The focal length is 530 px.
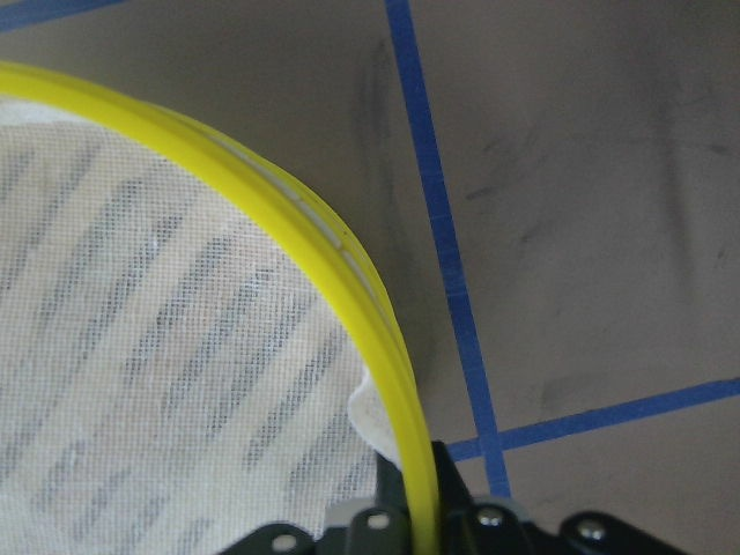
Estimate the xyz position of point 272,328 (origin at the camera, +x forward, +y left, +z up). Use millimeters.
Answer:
(148, 29, -15)

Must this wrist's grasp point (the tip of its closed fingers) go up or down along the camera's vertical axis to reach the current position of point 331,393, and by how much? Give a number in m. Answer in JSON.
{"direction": "up", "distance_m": 0.027}

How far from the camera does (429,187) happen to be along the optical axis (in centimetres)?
23.9

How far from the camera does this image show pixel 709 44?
233 mm

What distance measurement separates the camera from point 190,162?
4.31 inches

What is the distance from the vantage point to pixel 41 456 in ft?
0.495

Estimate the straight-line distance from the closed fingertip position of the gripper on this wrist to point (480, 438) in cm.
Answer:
10.8

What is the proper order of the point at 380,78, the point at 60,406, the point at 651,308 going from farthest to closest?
the point at 651,308, the point at 380,78, the point at 60,406

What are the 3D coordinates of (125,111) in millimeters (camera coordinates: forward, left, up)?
(107, 51, 33)

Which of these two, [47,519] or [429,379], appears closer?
[47,519]

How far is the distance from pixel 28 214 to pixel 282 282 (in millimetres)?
70

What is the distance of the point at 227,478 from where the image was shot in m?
0.153

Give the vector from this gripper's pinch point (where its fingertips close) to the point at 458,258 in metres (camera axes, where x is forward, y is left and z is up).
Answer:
(0.085, -0.026, 0.067)

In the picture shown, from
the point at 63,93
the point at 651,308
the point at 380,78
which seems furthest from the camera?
the point at 651,308

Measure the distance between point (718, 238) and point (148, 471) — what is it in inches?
9.98

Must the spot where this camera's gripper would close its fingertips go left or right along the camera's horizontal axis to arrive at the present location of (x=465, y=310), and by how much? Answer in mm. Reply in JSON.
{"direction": "right", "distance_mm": 30}

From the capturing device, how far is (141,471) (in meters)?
0.153

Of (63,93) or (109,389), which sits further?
(109,389)

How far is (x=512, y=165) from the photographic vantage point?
238 mm

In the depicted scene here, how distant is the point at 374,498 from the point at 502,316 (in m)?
0.139

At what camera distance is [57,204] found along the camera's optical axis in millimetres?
142

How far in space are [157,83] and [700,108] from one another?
23.8 centimetres

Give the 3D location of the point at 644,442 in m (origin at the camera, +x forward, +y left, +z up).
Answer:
(0.262, -0.131, -0.083)

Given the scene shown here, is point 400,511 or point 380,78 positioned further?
point 380,78

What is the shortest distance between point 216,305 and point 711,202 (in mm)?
224

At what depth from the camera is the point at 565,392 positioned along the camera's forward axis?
256 millimetres

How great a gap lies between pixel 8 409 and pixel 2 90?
89 mm
